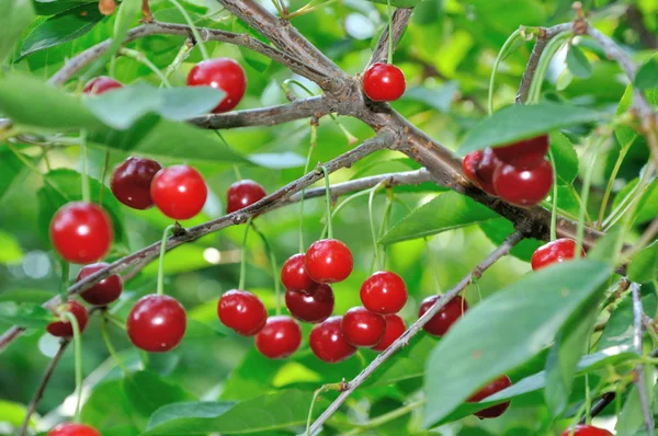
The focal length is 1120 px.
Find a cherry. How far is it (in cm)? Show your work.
Position in the image: (81, 232)
Edge pixels: (53, 217), (109, 247)
Span in pixels = sqrt((109 - 53)^2 + (247 - 217)^2) = 64 px
Real span ≈ 1.9 cm
Distance = focal length * real span / span in pixels = 1120 * 1.9 / 64 = 33.2 cm
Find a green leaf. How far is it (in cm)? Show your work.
Position in the image: (507, 332)
Edge pixels: (423, 417), (597, 262)
Span in pixels = sqrt((597 - 423)^2 + (417 - 262)^2) = 233 px
Real span ≈ 6.2 cm
Distance = focal length * real span / span in pixels = 1120 * 6.2 / 233 = 29.8 cm
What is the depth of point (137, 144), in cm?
33.7
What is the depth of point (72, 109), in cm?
30.0
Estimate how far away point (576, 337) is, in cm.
33.5
